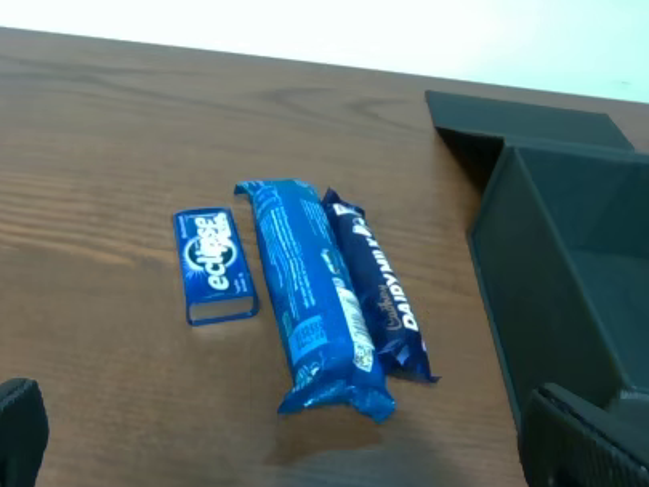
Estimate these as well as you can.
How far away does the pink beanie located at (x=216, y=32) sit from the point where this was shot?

I can't find the pink beanie in this picture.

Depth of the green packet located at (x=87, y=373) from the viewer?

No green packet in view, so I can't say.

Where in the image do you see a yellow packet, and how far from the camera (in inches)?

No yellow packet in view, so I can't say.

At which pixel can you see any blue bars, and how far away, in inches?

(x=316, y=298), 10.4in

